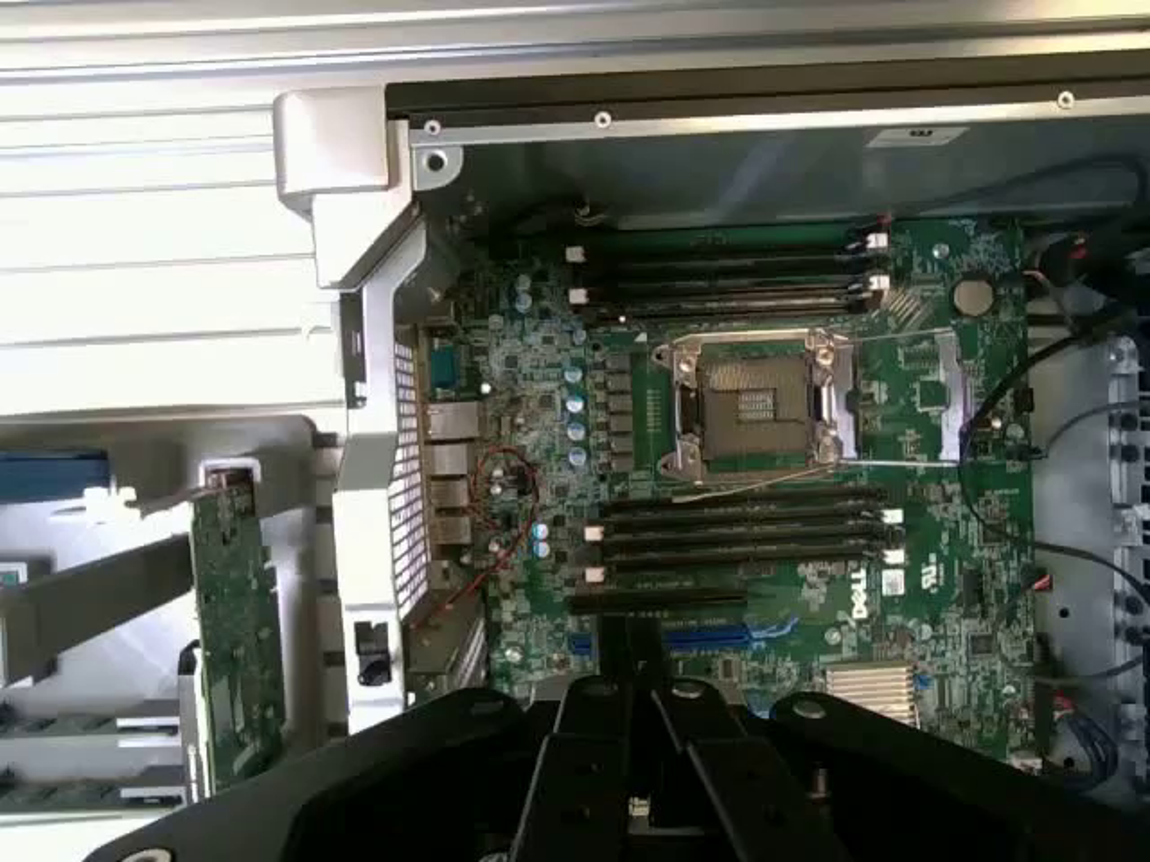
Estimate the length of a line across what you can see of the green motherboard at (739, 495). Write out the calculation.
Physical size ≈ 24.9 cm
Opposite edges: (472, 503), (959, 490)
Apparent size = √((959 − 472)² + (503 − 490)²) = 487 px
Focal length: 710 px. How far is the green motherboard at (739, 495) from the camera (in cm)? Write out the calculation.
Depth = focal length × physical size / apparent size = 710 × 24.9 / 487 = 36.3 cm
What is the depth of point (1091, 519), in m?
0.360
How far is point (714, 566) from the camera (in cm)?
36.1
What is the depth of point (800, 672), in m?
0.365
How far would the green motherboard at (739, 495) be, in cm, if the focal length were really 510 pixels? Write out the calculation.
Depth = focal length × physical size / apparent size = 510 × 24.9 / 487 = 26.1 cm
